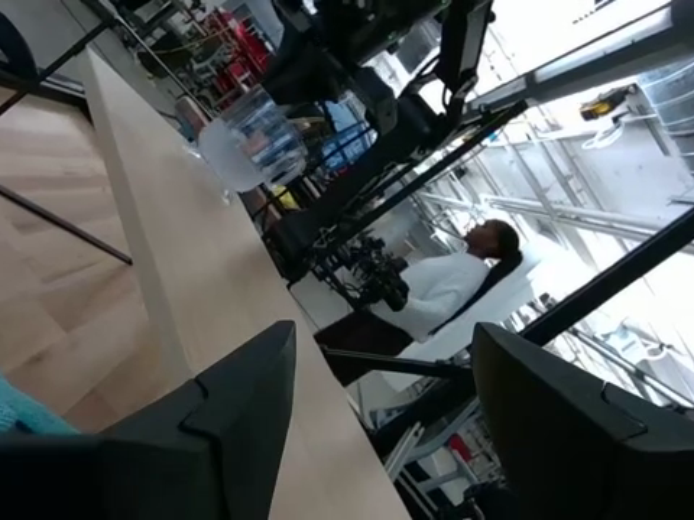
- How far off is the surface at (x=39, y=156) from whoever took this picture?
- 48.4 cm from the camera.
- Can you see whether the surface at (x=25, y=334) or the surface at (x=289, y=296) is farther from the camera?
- That would be the surface at (x=289, y=296).
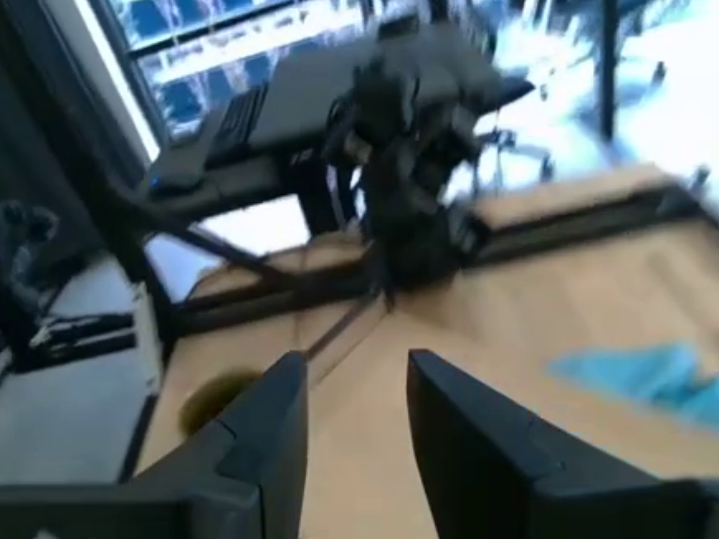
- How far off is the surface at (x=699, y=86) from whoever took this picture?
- 291.4 cm from the camera.
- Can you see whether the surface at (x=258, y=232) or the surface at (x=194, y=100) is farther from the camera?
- That would be the surface at (x=194, y=100).
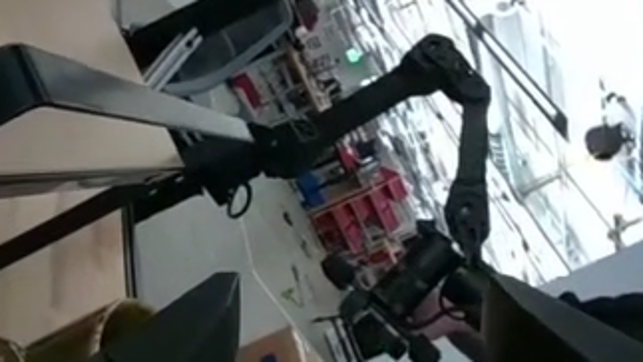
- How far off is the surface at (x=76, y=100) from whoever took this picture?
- 11.0 cm from the camera.
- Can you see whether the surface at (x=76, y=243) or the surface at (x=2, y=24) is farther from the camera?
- That would be the surface at (x=76, y=243).
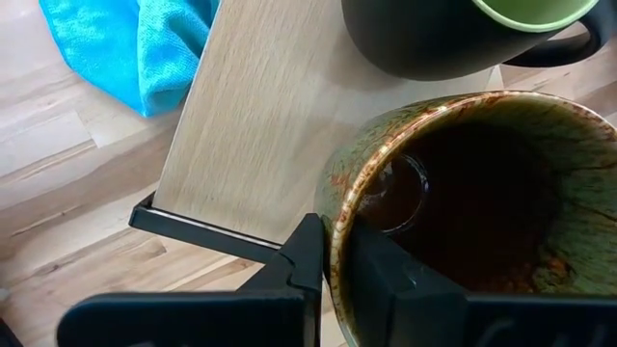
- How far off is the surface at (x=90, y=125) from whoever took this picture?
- 31.7 cm from the camera.
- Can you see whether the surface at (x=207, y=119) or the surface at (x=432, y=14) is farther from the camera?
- That would be the surface at (x=207, y=119).
